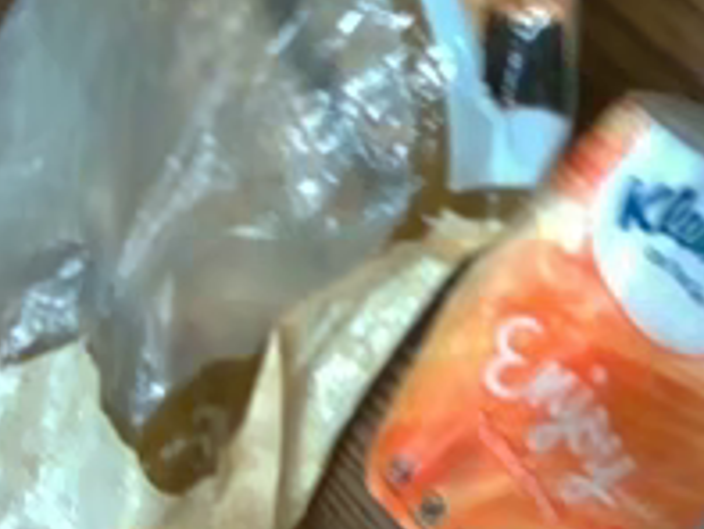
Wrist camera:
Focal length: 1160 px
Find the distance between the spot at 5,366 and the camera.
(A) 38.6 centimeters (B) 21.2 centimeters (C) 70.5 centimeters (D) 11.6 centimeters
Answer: B
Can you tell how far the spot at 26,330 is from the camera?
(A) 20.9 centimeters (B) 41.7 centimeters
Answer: A
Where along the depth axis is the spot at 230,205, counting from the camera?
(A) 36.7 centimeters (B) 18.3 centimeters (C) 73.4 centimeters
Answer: B
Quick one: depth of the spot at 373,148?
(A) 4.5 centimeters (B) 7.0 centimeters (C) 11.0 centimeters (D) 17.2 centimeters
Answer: D
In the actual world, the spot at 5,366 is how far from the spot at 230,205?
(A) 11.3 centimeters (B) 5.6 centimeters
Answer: B
